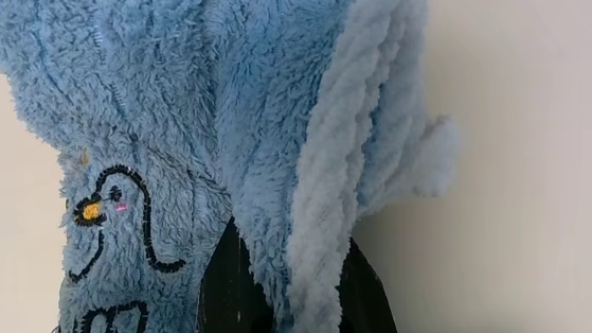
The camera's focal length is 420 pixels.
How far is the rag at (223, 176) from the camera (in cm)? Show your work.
True span ≈ 10.4 cm
Opposite edges: (65, 199), (455, 143)
Span in the image = sqrt((455 - 65)^2 + (199 - 143)^2) = 394 px
Distance = focal length * true span / span in the image = 420 * 10.4 / 394 = 11.1 cm
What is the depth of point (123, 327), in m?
0.106
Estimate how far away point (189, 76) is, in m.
0.107
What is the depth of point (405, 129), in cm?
9.4
